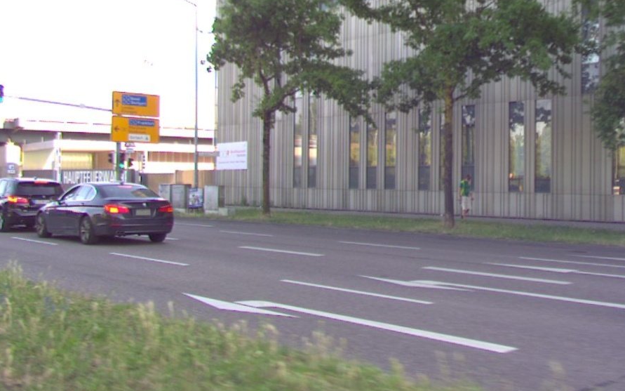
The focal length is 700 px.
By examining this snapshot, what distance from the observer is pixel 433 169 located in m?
31.1

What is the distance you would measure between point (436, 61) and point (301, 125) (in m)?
18.9

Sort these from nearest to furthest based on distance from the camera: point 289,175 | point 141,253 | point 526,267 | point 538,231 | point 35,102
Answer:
point 526,267
point 141,253
point 538,231
point 35,102
point 289,175

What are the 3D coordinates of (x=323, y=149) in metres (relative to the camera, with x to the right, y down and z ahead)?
(0.65, -2.38, 37.39)

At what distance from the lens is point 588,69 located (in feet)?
81.7

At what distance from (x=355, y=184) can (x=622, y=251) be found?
20.6 meters

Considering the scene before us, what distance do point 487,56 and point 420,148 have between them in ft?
33.1

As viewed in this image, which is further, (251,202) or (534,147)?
(251,202)

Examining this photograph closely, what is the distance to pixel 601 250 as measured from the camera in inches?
625

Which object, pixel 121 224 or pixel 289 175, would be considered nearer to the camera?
pixel 121 224

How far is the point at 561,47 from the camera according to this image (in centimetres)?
2058

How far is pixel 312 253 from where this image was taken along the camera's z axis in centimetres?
1610

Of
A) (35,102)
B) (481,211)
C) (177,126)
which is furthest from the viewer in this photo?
(177,126)

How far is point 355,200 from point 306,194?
3959mm

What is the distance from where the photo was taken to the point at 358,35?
35067 millimetres

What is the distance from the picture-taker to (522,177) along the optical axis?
27.4 metres

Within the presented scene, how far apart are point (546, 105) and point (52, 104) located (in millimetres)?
24072

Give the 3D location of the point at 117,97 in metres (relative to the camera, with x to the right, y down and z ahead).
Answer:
(-9.85, -4.99, 38.72)

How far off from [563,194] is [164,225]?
51.0 ft

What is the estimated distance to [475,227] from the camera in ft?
79.5

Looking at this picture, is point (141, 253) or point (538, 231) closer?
point (141, 253)

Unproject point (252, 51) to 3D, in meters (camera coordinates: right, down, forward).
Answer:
(-2.47, -6.02, 30.93)

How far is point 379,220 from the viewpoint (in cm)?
2863
